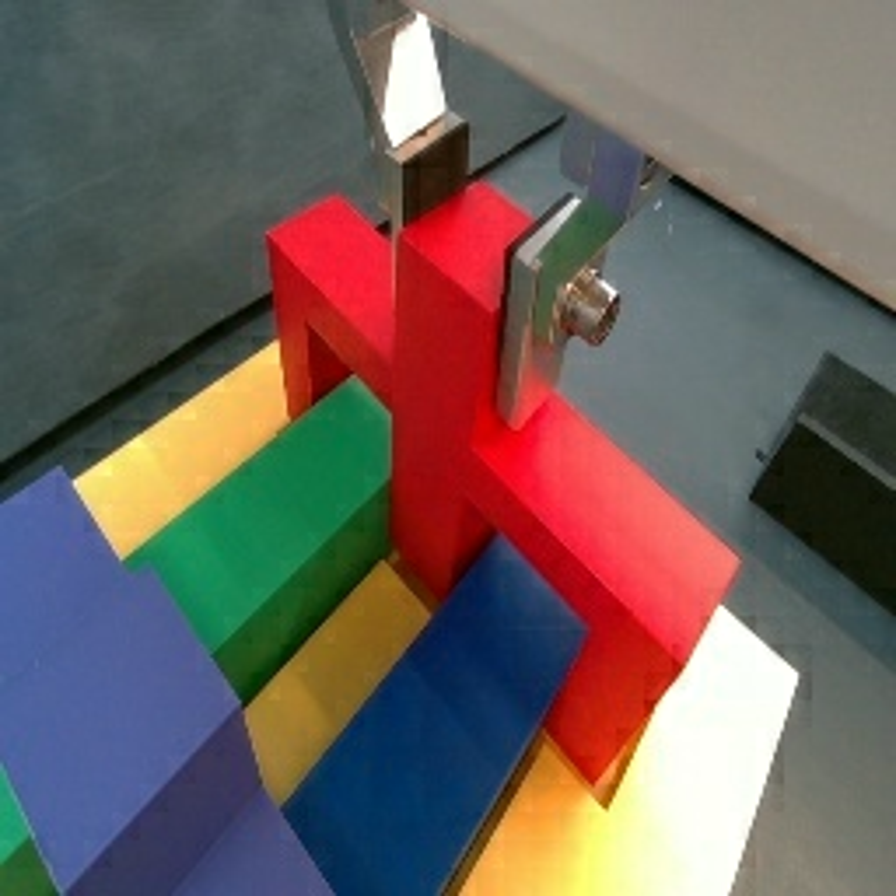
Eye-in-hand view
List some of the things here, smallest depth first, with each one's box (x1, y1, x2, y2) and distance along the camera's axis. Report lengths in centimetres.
blue block: [0, 574, 259, 896]; 9.0 cm
blue block: [284, 539, 584, 896]; 13.4 cm
blue block: [0, 469, 130, 690]; 13.7 cm
green block: [126, 378, 392, 704]; 16.4 cm
yellow board: [462, 609, 798, 896]; 16.6 cm
yellow board: [245, 564, 427, 802]; 16.8 cm
yellow board: [74, 343, 287, 556]; 20.6 cm
black block: [752, 354, 896, 612]; 27.4 cm

